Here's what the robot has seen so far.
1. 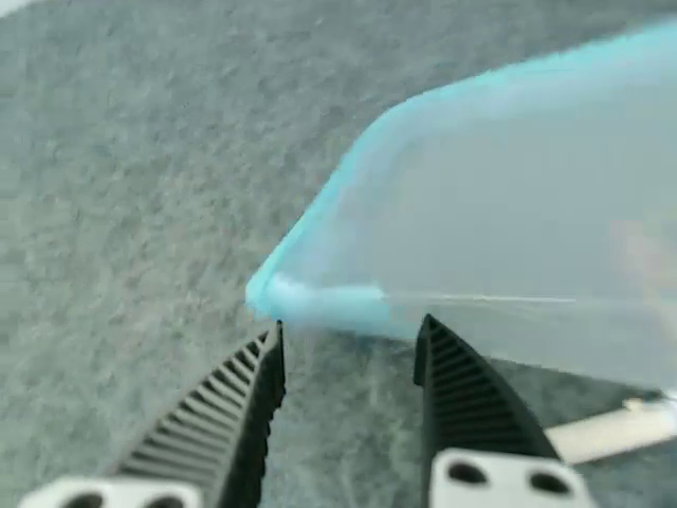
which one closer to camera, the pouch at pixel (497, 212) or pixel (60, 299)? pouch at pixel (497, 212)
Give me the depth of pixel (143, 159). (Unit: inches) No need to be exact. 9
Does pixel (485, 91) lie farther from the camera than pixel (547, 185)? yes
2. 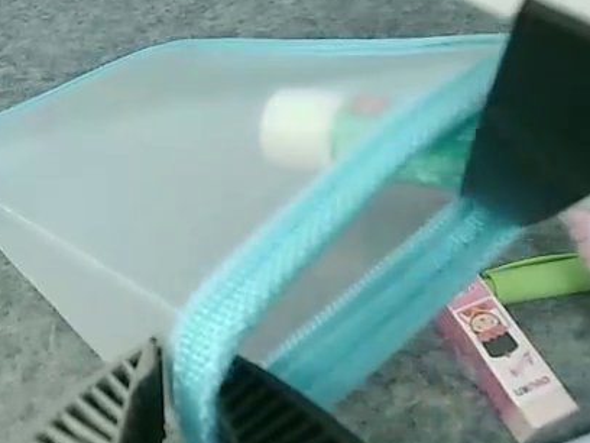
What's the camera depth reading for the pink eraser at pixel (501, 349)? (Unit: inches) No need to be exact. 7
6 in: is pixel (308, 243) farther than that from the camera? no
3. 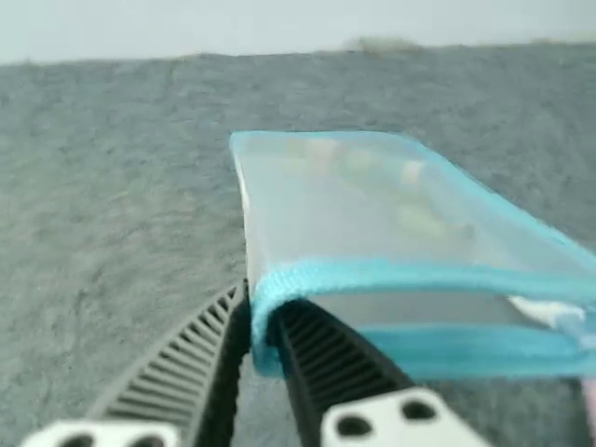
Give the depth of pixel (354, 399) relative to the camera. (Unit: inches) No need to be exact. 3
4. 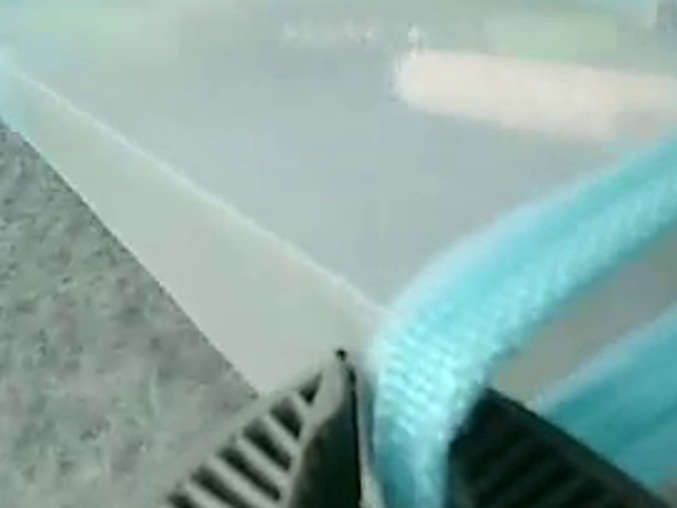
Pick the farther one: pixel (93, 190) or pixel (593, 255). pixel (93, 190)
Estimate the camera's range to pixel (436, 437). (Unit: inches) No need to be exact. 4
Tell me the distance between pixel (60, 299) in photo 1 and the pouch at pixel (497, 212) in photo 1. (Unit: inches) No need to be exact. 7
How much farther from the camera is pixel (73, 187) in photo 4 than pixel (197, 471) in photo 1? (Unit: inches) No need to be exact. 7
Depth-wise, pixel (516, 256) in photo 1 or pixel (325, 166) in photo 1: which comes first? pixel (516, 256) in photo 1
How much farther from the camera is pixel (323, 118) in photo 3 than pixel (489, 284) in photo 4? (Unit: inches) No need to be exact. 8
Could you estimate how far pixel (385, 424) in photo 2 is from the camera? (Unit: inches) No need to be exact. 7
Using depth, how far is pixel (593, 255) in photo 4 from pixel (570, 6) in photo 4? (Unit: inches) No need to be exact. 5
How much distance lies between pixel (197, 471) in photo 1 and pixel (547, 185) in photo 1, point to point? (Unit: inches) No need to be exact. 6
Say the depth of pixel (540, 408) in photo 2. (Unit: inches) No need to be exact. 7
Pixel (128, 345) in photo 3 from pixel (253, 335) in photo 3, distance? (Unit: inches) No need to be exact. 5
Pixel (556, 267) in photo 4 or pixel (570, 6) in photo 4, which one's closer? pixel (556, 267) in photo 4
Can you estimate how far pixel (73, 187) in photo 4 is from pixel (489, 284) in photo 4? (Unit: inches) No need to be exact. 7
